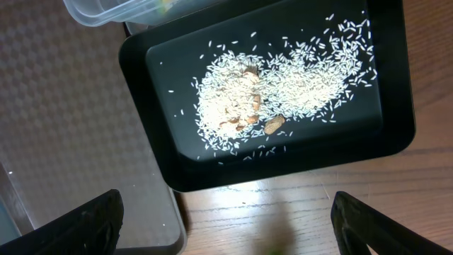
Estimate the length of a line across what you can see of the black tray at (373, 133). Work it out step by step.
Real span: about 27.3 cm
Edges: (137, 109), (407, 59)
Span in pixels = sqrt((407 - 137)^2 + (109 - 59)^2) = 275 px
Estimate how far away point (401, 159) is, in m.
0.264
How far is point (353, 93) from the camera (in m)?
0.251
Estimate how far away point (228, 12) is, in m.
0.242
